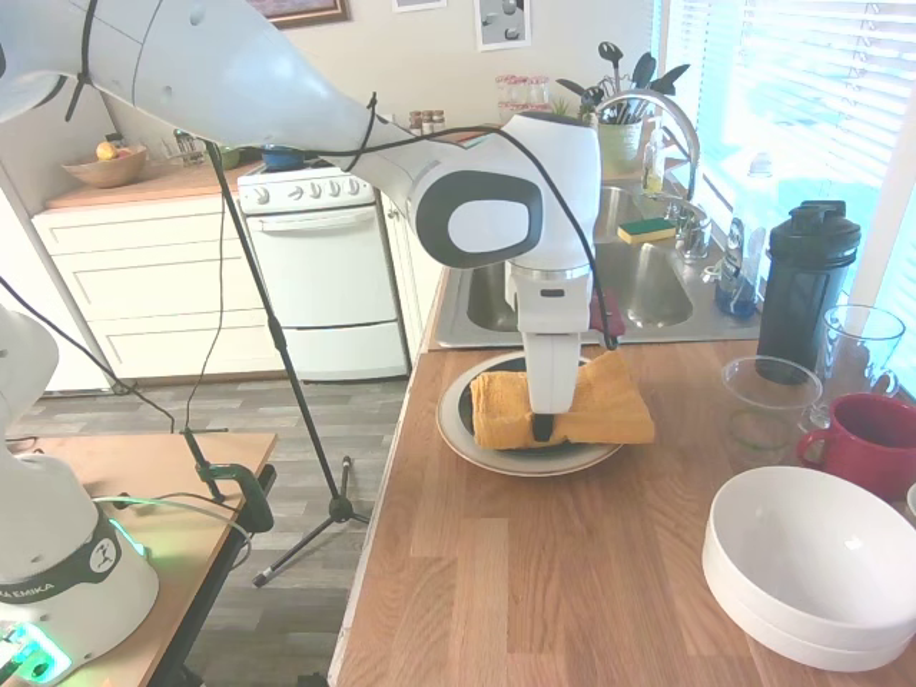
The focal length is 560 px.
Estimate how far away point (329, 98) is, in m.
0.498
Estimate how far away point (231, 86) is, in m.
0.386
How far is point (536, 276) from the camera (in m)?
0.521
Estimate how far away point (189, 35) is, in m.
0.364
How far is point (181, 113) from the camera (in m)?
0.393
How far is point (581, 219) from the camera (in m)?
0.496
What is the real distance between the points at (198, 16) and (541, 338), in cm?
34.9
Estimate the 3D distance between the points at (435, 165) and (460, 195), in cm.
5.6
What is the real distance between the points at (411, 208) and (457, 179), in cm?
5.8
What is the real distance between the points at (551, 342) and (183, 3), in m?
0.367
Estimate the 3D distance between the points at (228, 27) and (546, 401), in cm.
37.8
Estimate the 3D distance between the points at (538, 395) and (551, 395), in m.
0.012
